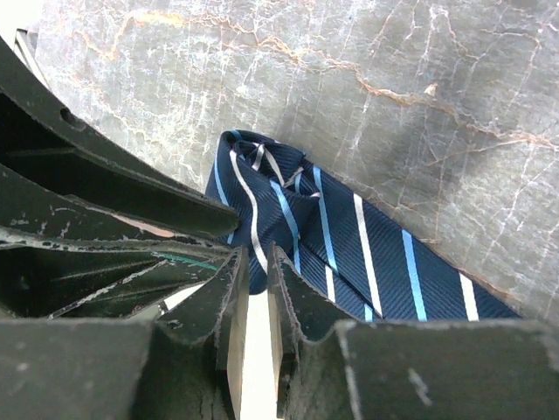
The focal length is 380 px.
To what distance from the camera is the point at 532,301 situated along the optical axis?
0.407 feet

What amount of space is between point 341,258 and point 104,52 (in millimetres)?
288

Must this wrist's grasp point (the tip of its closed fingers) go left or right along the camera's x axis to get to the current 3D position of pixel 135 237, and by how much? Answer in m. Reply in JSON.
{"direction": "left", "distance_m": 0.038}

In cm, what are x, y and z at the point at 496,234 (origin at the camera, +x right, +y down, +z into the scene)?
(7.3, 0.8, 13.0)

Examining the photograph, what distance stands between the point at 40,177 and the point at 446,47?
148 mm

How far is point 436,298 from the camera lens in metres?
0.14

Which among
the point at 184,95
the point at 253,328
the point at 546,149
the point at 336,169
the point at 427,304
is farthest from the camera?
the point at 184,95

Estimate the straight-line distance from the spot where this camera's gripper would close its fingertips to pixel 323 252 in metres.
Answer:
0.04

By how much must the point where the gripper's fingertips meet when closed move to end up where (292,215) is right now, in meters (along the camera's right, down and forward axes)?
(0.014, -0.015, 0.013)

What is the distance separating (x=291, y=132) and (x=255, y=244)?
60 mm

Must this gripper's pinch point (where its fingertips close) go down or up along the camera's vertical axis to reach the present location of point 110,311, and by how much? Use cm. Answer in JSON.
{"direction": "down", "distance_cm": 2.1}

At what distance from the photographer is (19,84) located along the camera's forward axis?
107mm

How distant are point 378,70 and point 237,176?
0.240 ft

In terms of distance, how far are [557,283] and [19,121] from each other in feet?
0.56

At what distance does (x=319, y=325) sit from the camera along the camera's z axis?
0.246 ft

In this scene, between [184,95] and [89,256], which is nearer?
[89,256]

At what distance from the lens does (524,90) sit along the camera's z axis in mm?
123

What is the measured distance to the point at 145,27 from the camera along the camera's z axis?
10.82 inches

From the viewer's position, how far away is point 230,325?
8.0 centimetres

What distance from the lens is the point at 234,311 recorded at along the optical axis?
0.09 meters

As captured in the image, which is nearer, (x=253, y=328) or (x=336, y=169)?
(x=336, y=169)

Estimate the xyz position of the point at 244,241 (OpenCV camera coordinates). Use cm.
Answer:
(-1.6, 1.4, 16.7)

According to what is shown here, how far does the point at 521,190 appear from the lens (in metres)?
0.12

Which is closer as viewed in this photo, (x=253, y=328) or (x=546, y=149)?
(x=546, y=149)

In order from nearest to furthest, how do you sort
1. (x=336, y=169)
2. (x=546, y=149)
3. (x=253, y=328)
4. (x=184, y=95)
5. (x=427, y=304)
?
(x=546, y=149) → (x=427, y=304) → (x=336, y=169) → (x=253, y=328) → (x=184, y=95)

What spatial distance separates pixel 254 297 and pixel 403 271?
9.1 centimetres

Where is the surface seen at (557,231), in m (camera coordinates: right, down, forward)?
(0.085, 0.007, 0.119)
